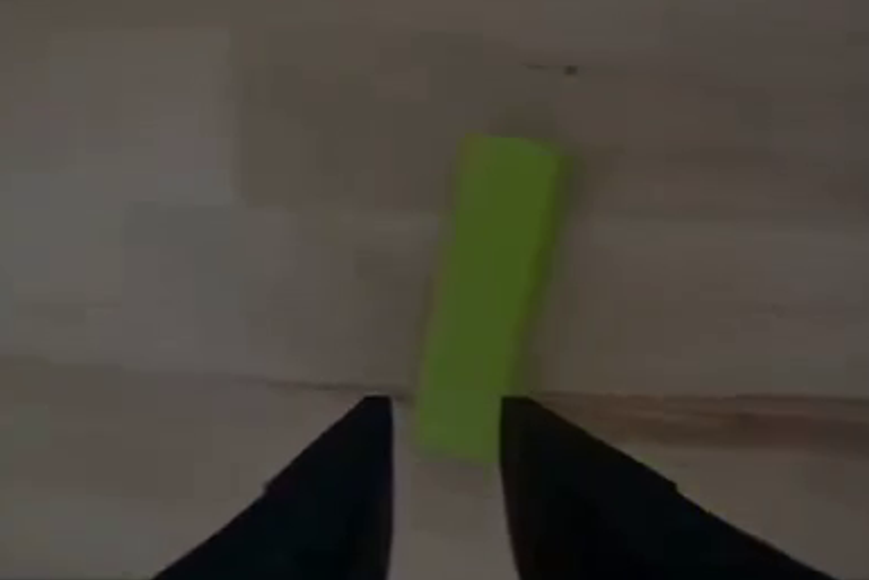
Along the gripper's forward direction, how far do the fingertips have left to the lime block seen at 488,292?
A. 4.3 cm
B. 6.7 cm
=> B. 6.7 cm
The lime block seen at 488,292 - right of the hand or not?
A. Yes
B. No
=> A. Yes
